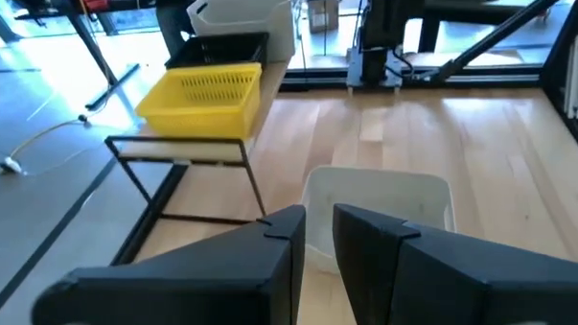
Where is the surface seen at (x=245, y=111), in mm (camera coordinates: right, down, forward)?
(-56, -65, 401)

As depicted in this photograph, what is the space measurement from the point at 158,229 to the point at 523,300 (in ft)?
1.878

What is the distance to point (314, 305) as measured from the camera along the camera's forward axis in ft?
1.349

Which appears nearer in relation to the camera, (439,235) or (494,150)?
(439,235)

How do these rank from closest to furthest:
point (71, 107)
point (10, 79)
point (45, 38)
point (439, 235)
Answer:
point (439, 235) → point (71, 107) → point (10, 79) → point (45, 38)

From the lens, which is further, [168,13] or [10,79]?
[10,79]

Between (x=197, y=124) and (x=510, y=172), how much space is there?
1.696 feet

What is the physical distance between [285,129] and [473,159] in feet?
1.236

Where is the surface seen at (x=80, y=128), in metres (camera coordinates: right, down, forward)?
(-1.716, -0.275, 2.537)

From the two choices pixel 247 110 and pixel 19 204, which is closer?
pixel 247 110

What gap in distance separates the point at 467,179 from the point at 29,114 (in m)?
3.556

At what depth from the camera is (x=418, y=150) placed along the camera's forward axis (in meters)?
0.592

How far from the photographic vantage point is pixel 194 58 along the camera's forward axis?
1.785ft

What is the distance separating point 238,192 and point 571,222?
52.6 cm

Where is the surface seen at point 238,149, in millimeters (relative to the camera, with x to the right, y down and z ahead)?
(-65, -17, 399)

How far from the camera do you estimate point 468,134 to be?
606 millimetres

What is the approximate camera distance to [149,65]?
325.8cm

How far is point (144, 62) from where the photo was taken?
326.7 centimetres

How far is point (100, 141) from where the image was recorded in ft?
7.770

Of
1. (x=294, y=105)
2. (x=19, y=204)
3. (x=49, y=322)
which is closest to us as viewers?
(x=49, y=322)

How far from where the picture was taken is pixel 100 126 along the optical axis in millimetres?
2527

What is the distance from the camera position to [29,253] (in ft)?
5.362

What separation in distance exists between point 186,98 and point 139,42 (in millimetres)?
3708
